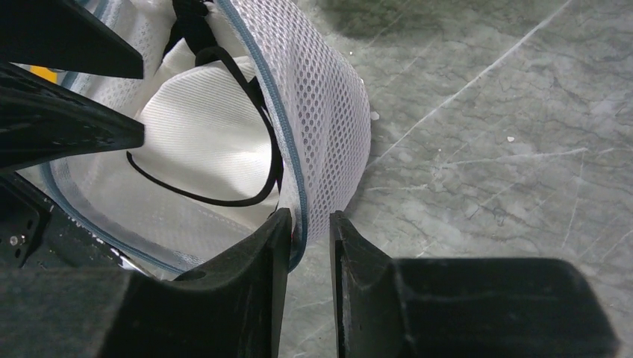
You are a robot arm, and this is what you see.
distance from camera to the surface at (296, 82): 14.2 centimetres.
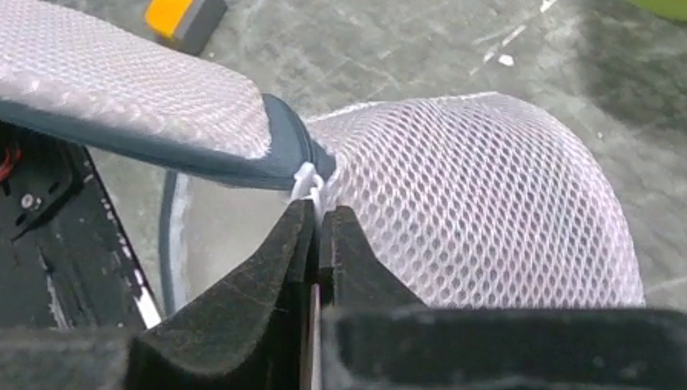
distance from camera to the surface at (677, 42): 32.5 centimetres.
